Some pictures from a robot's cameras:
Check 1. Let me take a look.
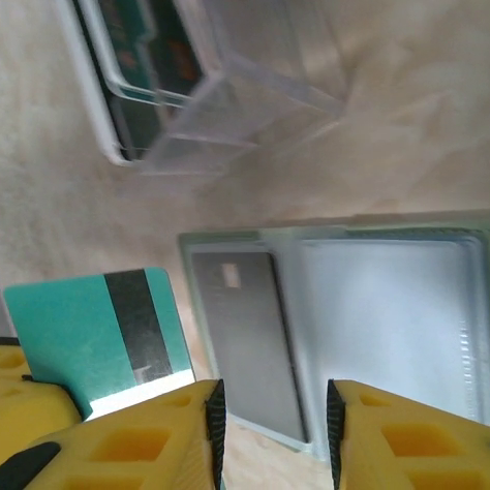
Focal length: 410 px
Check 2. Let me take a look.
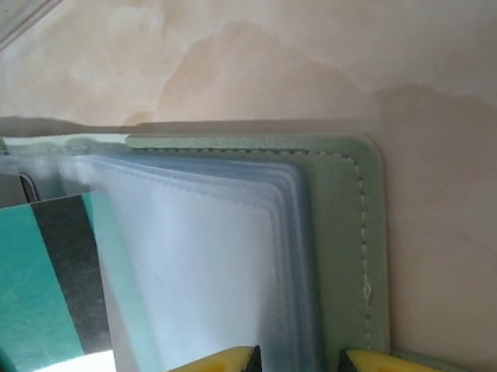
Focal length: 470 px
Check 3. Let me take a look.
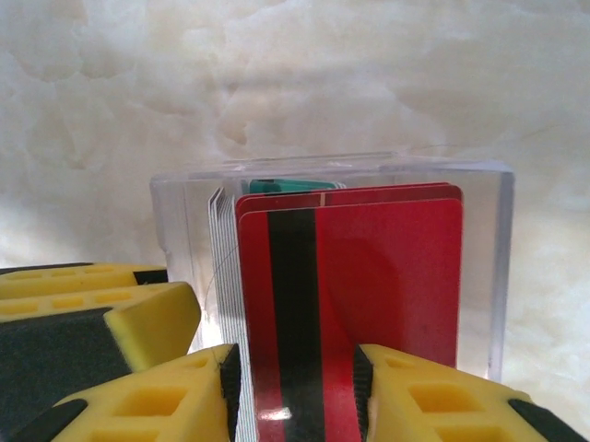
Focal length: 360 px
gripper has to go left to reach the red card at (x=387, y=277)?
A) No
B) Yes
A
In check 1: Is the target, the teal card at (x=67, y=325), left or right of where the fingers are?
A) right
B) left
B
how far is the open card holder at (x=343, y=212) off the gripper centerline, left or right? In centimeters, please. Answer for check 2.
right by 0.7cm
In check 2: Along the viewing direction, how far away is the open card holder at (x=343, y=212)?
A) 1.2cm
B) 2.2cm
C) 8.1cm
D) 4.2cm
C
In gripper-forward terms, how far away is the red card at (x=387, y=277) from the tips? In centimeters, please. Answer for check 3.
1.0cm
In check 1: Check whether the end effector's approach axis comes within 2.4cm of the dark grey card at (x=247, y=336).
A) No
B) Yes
A
